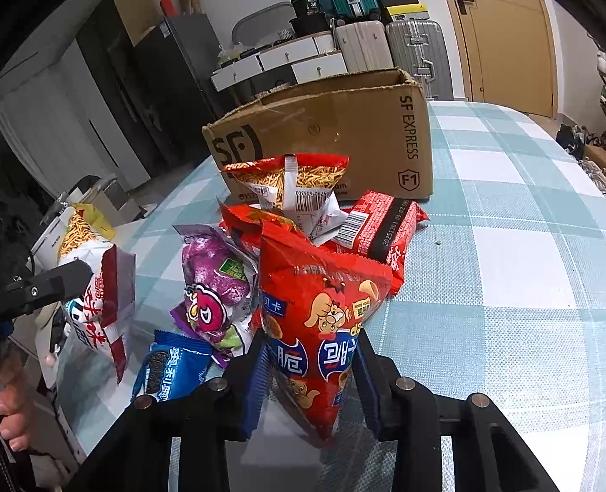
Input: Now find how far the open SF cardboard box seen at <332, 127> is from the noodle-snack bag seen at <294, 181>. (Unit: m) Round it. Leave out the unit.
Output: 0.06
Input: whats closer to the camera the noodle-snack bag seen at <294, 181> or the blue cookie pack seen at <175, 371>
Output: blue cookie pack
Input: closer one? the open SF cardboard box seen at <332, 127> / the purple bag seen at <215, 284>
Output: purple bag
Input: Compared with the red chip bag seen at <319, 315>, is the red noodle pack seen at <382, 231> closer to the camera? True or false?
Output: False
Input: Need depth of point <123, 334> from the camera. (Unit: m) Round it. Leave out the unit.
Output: 0.12
